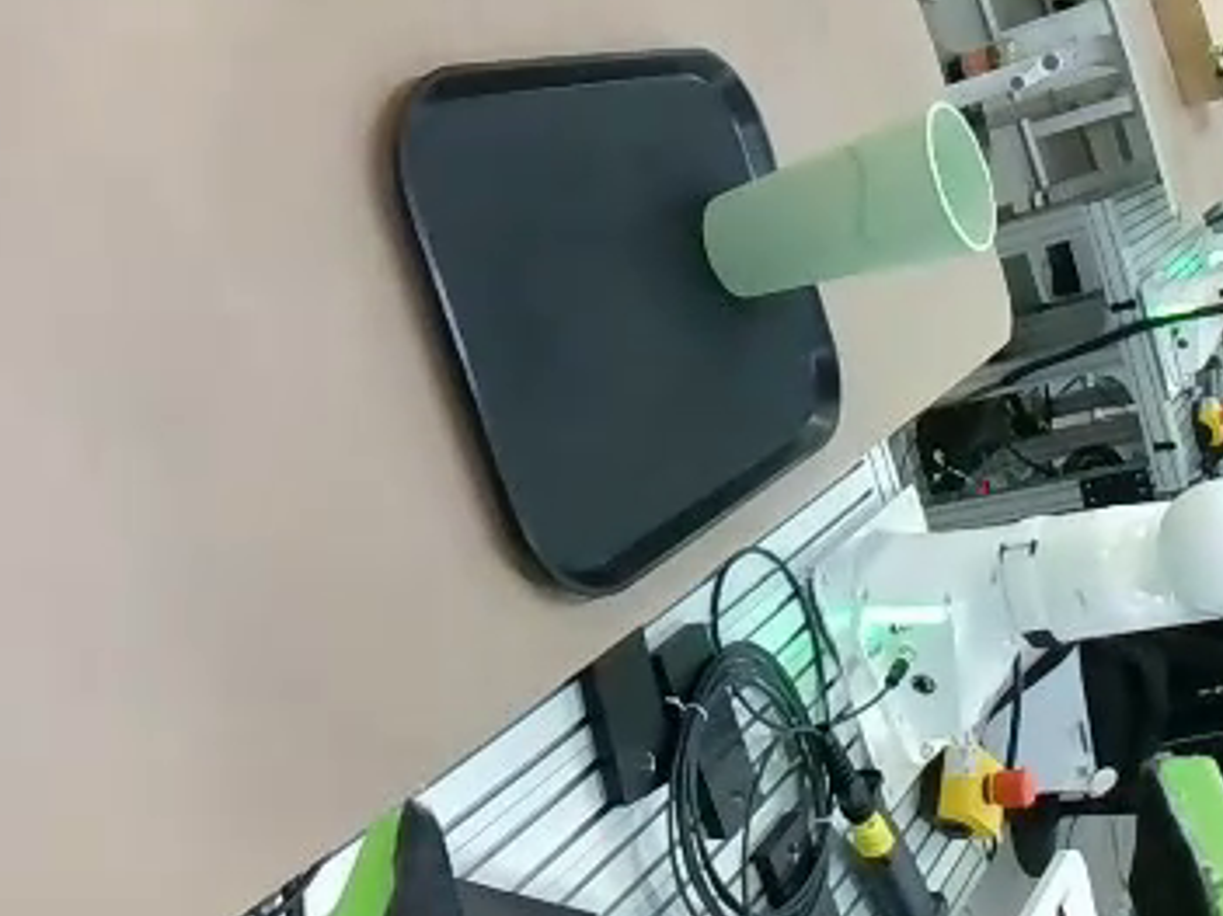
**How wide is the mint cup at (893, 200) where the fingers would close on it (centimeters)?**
7.2 cm or so.

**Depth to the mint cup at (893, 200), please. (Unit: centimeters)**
68.1 cm, roughly.

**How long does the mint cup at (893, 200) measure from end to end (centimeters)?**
Maybe 17.2 cm.

